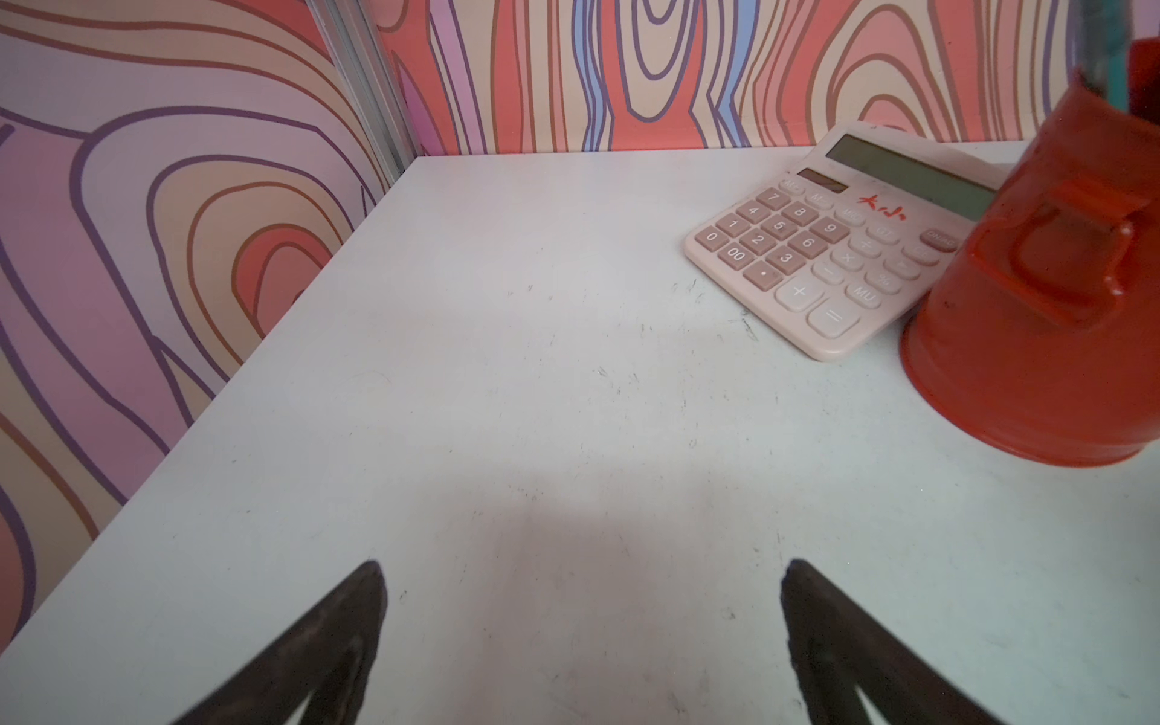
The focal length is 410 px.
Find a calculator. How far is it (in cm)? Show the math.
Pixel: (831, 248)
Opposite edges: (748, 308), (963, 152)
Apparent size = √((963 - 748)² + (308 - 152)²) = 266 px
True size ≈ 15.4 cm
Depth = focal length · true size / apparent size = 410 · 15.4 / 266 = 23.7 cm
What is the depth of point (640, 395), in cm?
21.0
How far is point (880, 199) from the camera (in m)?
0.245
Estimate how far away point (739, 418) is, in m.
0.196
